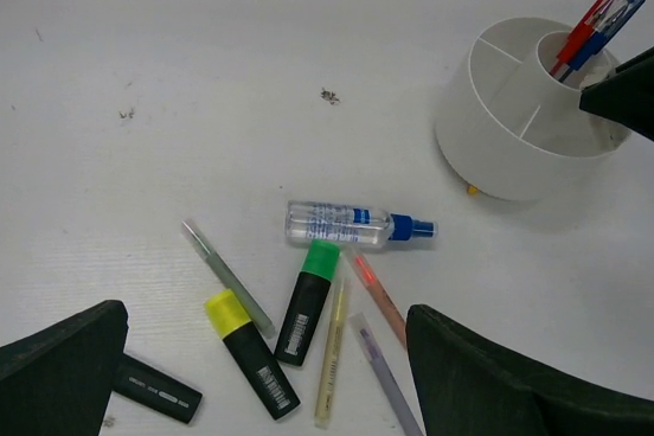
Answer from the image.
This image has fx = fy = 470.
How far is the blue pen at [600, 38] in front of your fingers, counting only the direction they point?

27.7 centimeters.

How far laterally do the gripper fingers have to travel to be aligned with the blue pen at [600, 38]?

25.2 centimeters to the right.

